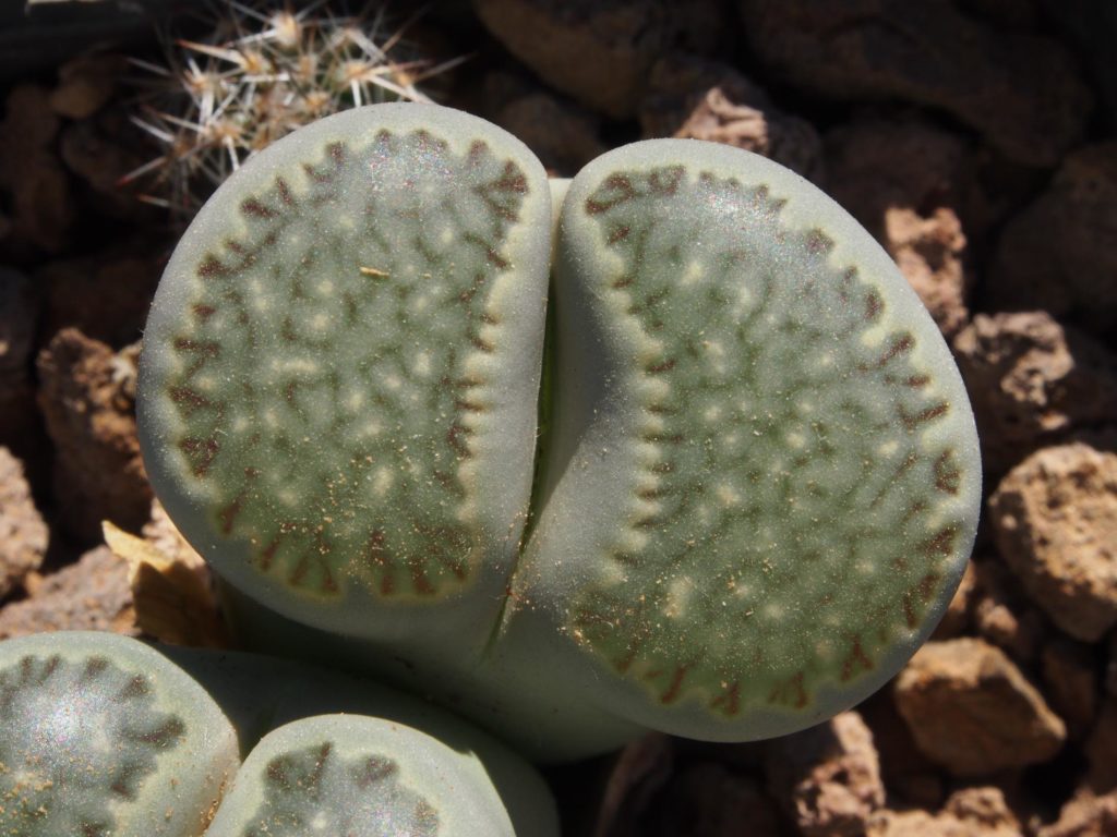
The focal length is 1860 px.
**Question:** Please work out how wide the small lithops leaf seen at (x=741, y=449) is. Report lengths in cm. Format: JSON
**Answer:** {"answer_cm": 1.4}

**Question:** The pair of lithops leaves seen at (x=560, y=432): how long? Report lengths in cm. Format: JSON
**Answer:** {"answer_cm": 2.8}

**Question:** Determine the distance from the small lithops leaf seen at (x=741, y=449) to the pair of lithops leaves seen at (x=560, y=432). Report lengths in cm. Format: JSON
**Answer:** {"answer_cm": 0.7}

